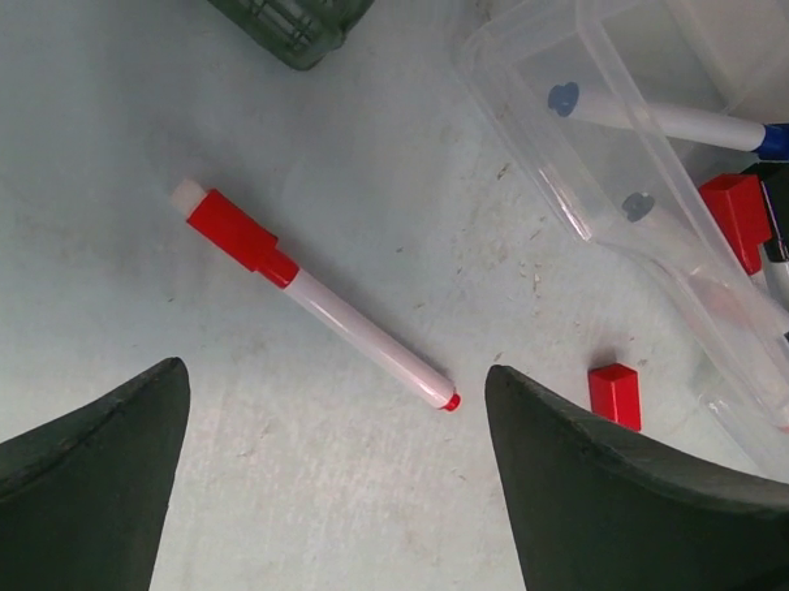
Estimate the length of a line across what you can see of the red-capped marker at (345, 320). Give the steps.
Real span ≈ 11.2 cm
Edge pixels: (177, 186), (455, 408)
Span in pixels = √((455 − 177)² + (408 − 186)²) = 356 px
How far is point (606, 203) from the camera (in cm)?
18.8
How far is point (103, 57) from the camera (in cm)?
14.9
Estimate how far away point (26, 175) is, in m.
0.151
